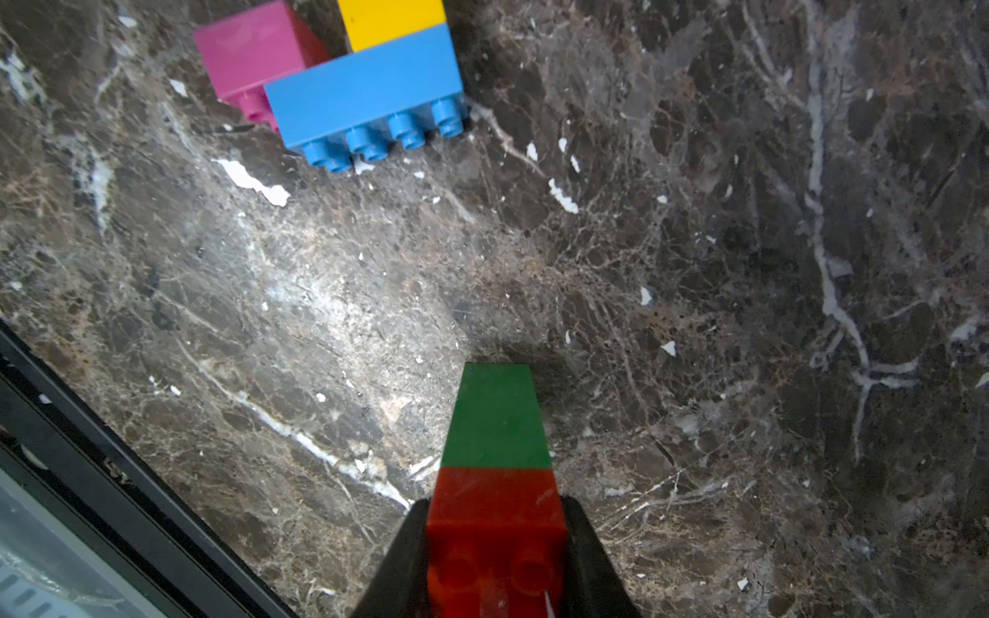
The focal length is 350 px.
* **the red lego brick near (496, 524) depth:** 7.8 centimeters.
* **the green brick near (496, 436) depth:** 11.0 centimeters.
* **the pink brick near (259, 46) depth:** 11.3 centimeters.
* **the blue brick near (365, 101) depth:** 11.6 centimeters.
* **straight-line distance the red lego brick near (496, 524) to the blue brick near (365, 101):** 12.4 centimeters.
